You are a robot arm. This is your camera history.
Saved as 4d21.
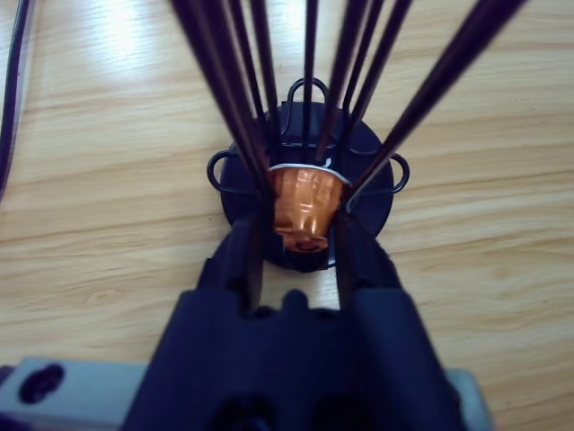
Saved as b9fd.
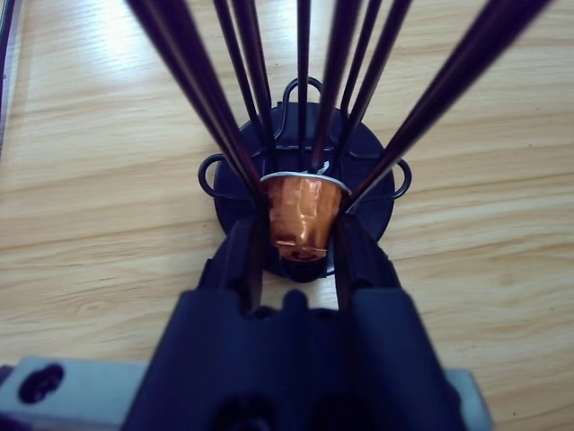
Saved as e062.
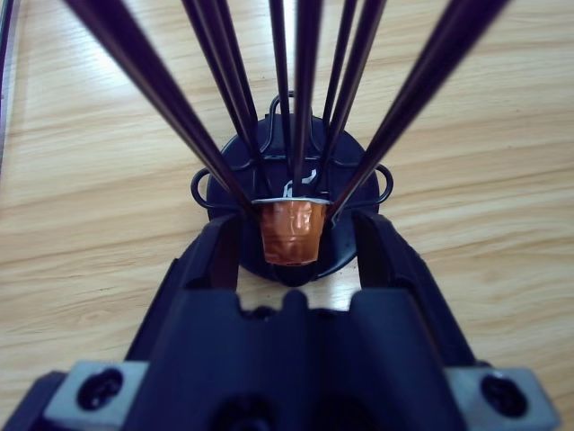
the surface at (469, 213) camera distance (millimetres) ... 175
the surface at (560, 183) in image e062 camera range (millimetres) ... 178
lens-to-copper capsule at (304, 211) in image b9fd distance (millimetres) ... 99
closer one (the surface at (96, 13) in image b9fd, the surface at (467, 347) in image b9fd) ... surface at (467, 347) in image b9fd
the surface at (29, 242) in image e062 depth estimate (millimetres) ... 176
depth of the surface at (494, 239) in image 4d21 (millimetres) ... 170
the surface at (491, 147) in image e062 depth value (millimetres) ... 183
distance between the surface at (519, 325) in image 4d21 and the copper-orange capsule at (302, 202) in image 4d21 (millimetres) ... 171
